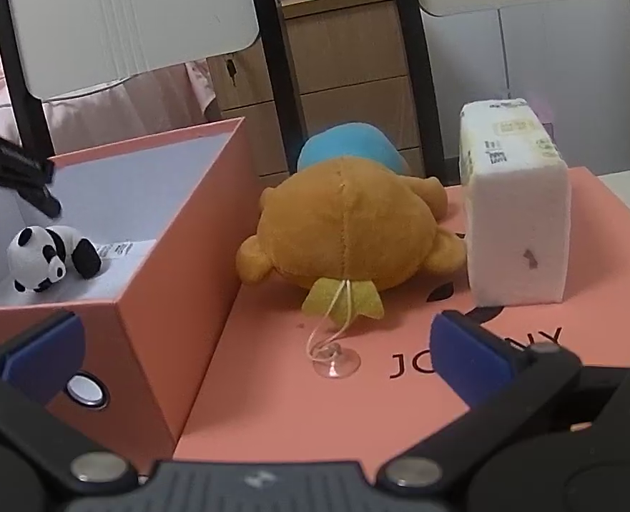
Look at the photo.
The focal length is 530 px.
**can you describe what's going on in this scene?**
a gripper is facing a coral pink surface with a plush toy lying on it, with its suction cup on a string in front. there's an open box with a small panda in it on the left and a white pack standing on the right. wooden drawers and pale cabinets are in the background.

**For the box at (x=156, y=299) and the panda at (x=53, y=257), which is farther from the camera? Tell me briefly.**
It's the panda.

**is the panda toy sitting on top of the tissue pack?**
no, the panda is inside the open box on the left.

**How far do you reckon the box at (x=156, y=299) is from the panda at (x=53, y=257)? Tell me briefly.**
Just about 27.7 cm.

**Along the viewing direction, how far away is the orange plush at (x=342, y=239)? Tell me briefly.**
Estimated at 30.1 cm.

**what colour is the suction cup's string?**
white or cream

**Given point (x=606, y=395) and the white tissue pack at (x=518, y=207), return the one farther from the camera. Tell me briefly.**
That would be the white tissue pack at (x=518, y=207).

